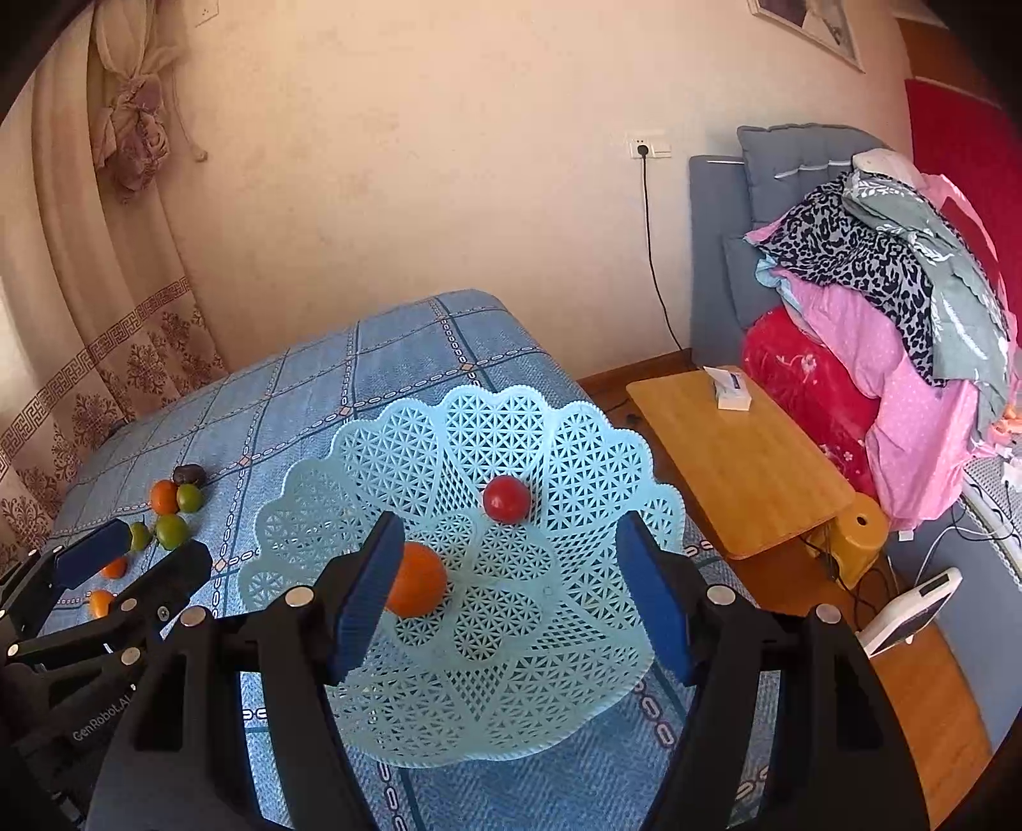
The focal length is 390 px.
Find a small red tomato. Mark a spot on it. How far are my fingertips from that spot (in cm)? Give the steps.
Where the fingertips would meet: at (510, 527), depth ≈ 12.9 cm
Small red tomato: at (505, 497), depth ≈ 21.9 cm
Forward = object depth − fingertip depth = 21.9 − 12.9 = 9.0 cm
Right of the fingertips ≈ -0.2 cm
Down from the fingertips ≈ 0.8 cm
Distance = √(forward² + right² + down²) = √(9.0² + (-0.2)² + 0.8²) = 9.0 cm
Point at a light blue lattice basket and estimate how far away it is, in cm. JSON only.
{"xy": [534, 642], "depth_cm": 16.9}
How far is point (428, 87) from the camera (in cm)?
80.2
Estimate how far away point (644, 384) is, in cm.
105.5
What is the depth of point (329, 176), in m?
0.880
